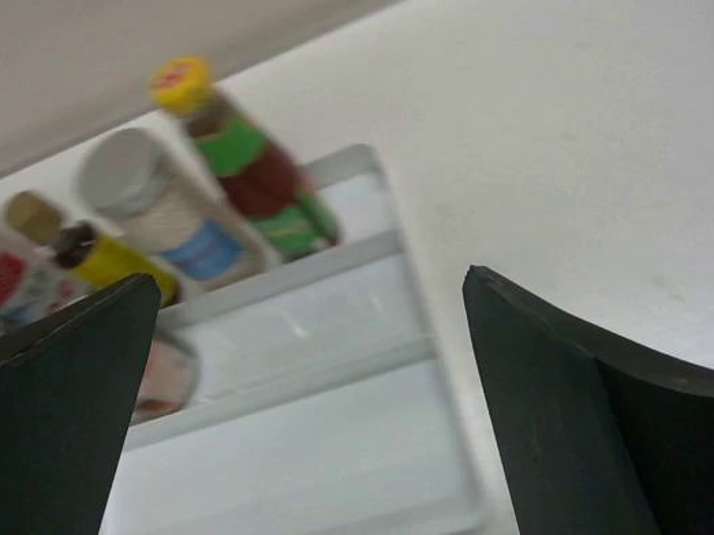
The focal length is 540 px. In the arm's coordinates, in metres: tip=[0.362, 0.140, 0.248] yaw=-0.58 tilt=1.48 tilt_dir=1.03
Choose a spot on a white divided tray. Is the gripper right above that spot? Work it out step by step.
White divided tray: at (320, 426)
Spot straight below the gripper: (459, 437)
Gap right in the image ~ -0.088 m
Gap up in the image ~ 0.014 m
Image right, in the arm's axes = (cos(yaw), sin(yaw)) = (cos(-0.58), sin(-0.58)) = (0.836, -0.548)
Image up, in the arm's axes = (-sin(yaw), cos(yaw)) = (0.548, 0.836)
Move = gap right * image right + gap up * image up = -0.088 * (0.836, -0.548) + 0.014 * (0.548, 0.836) = (-0.066, 0.060) m
Goal = tip + move = (0.362, 0.140) + (-0.066, 0.060) = (0.296, 0.200) m
Distance to move = sqrt((-0.066)**2 + 0.060**2) = 0.089 m
Lined up (within 0.02 m)? 0.089 >= 0.02, so no
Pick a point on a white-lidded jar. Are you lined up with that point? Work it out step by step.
White-lidded jar: at (129, 180)
Spot straight below the gripper: (459, 437)
Gap right in the image ~ -0.142 m
Gap up in the image ~ 0.121 m
Image right, in the arm's axes = (cos(yaw), sin(yaw)) = (cos(-0.58), sin(-0.58)) = (0.836, -0.548)
Image up, in the arm's axes = (-sin(yaw), cos(yaw)) = (0.548, 0.836)
Move = gap right * image right + gap up * image up = -0.142 * (0.836, -0.548) + 0.121 * (0.548, 0.836) = (-0.052, 0.179) m
Goal = tip + move = (0.362, 0.140) + (-0.052, 0.179) = (0.310, 0.319) m
Distance to move = sqrt((-0.052)**2 + 0.179**2) = 0.186 m
Lined up (within 0.02 m)? 0.186 >= 0.02, so no
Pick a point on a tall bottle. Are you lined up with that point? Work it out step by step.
Tall bottle: at (265, 187)
Spot straight below the gripper: (459, 437)
Gap right in the image ~ -0.078 m
Gap up in the image ~ 0.130 m
Image right, in the arm's axes = (cos(yaw), sin(yaw)) = (cos(-0.58), sin(-0.58)) = (0.836, -0.548)
Image up, in the arm's axes = (-sin(yaw), cos(yaw)) = (0.548, 0.836)
Move = gap right * image right + gap up * image up = -0.078 * (0.836, -0.548) + 0.130 * (0.548, 0.836) = (0.006, 0.151) m
Goal = tip + move = (0.362, 0.140) + (0.006, 0.151) = (0.368, 0.291) m
Distance to move = sqrt(0.006**2 + 0.151**2) = 0.151 m
Lined up (within 0.02 m)? 0.151 >= 0.02, so no
